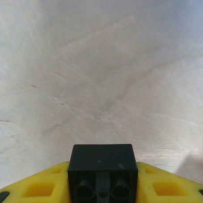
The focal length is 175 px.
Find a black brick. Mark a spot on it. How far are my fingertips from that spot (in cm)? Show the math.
Where the fingertips would meet: at (102, 172), depth ≈ 9.3 cm
Black brick: at (102, 166), depth ≈ 7.5 cm
Forward = object depth − fingertip depth = 7.5 − 9.3 = -1.8 cm
Right of the fingertips ≈ 0.0 cm
Down from the fingertips ≈ -0.9 cm
Straight-line distance = √(forward² + right² + down²) = √((-1.8)² + 0.0² + (-0.9)²) = 2.0 cm
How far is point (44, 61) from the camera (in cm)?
14.0
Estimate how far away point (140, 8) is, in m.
0.130
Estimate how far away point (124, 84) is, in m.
0.145
